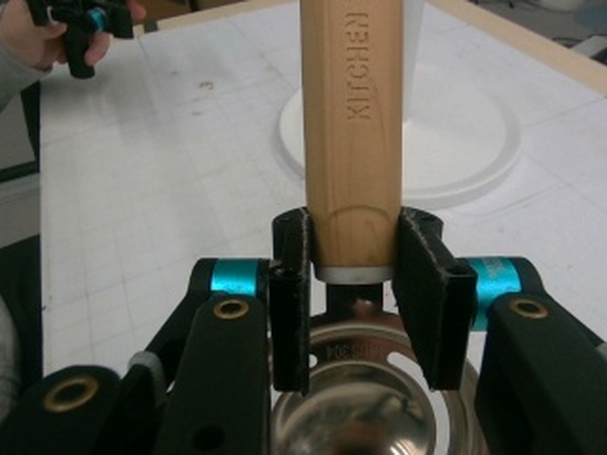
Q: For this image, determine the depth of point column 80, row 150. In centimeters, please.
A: 38.0cm
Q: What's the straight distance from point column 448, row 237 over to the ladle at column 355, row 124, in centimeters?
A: 21.4cm
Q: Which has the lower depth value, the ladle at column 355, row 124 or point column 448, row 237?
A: the ladle at column 355, row 124
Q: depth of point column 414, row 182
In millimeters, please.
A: 302mm
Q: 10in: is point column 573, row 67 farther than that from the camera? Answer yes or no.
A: yes
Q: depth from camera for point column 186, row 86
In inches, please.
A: 17.6in
